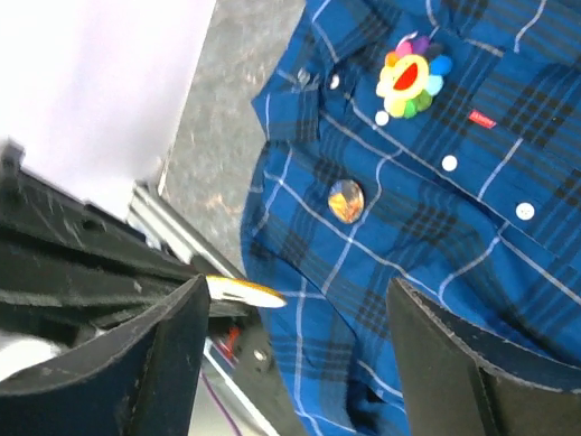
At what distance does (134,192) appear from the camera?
2.489ft

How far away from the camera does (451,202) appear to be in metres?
0.357

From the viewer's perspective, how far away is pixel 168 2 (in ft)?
2.117

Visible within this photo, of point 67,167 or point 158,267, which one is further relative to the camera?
point 67,167

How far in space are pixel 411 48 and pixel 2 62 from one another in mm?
499

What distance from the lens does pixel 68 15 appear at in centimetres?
57.6

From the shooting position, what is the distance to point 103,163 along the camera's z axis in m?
0.704

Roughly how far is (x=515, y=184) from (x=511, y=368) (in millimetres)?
303

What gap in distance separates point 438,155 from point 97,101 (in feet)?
1.660

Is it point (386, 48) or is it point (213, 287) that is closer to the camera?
point (213, 287)

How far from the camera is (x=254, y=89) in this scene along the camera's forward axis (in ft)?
1.836

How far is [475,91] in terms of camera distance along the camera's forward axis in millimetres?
366

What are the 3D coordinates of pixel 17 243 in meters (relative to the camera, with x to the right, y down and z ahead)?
(-0.117, 0.011, 0.190)

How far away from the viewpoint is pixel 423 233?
0.391m

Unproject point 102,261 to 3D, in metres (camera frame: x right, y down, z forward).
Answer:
(-0.088, 0.020, 0.207)

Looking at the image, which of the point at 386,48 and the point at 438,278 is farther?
the point at 386,48

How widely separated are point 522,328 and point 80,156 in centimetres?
63.3

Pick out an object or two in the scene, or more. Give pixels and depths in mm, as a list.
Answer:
- rainbow flower brooch [411,73]: 388 mm
- shiny round badge [343,200]: 450 mm
